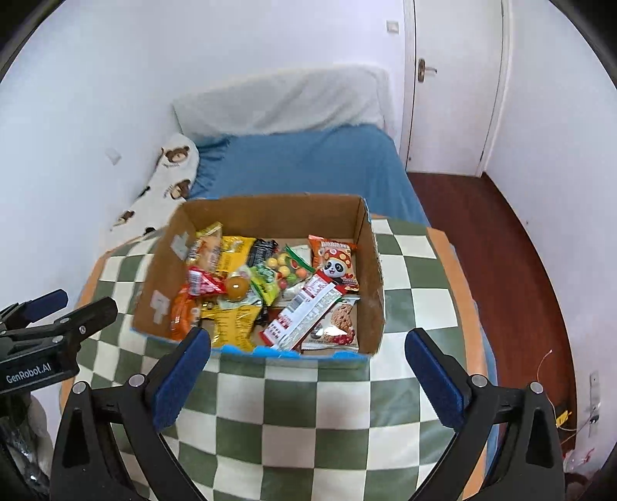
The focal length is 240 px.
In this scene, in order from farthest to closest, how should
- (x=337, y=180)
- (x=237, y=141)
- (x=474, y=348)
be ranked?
(x=237, y=141) → (x=337, y=180) → (x=474, y=348)

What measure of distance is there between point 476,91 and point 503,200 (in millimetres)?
1053

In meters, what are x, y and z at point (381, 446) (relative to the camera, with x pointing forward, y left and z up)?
(0.275, -0.119, -0.297)

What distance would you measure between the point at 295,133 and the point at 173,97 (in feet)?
3.48

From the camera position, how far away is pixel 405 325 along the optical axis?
37.6 cm

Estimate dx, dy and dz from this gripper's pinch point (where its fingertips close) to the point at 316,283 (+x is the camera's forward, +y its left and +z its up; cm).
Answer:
(25.2, -1.5, -0.3)

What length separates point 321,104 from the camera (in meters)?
1.42

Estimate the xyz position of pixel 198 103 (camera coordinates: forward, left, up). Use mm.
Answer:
(1395, 830, 1197)

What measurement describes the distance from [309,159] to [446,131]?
1.36m

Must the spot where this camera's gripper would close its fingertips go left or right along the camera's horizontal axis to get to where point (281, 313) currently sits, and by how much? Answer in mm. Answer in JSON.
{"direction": "left", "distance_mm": 42}

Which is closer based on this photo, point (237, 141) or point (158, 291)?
point (158, 291)

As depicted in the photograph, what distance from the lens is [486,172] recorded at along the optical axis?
182.4cm

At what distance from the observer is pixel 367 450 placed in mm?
274

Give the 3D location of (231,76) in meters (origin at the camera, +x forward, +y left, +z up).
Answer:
(1.279, 0.540, 1.324)

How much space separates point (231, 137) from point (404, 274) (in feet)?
5.59

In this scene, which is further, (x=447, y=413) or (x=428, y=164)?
(x=428, y=164)

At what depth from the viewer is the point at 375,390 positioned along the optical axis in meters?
0.33

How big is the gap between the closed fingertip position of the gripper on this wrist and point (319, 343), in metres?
0.25

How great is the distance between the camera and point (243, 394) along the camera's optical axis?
33.9 centimetres

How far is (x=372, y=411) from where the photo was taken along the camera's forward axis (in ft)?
1.02

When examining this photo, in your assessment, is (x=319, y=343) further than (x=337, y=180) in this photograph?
No

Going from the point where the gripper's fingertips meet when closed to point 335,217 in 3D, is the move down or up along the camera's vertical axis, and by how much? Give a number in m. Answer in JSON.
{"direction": "up", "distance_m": 0.116}

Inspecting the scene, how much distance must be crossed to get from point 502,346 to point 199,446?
153.7cm

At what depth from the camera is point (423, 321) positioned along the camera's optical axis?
37.4 centimetres

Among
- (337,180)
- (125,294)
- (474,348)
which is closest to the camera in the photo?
(474,348)

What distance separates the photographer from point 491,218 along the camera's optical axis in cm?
153.2

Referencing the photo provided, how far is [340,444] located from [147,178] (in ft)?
5.58
